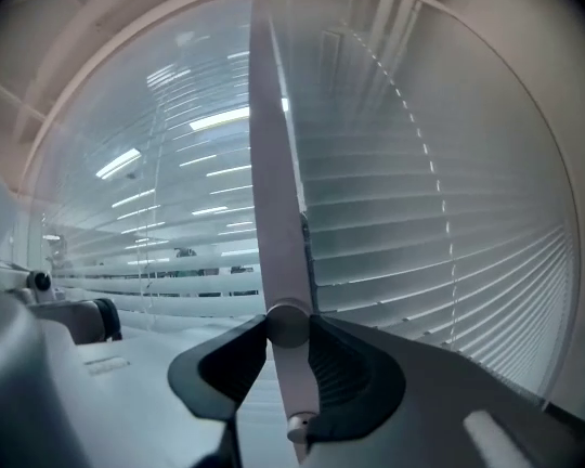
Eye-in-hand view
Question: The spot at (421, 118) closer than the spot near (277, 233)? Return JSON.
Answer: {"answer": false}

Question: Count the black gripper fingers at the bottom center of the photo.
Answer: There are two black gripper fingers.

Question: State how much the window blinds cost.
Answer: Can't tell from the photo.

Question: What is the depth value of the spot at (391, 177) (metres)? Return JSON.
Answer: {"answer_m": 0.157}

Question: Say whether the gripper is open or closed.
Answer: The gripper is open, with a gap between its two fingers.

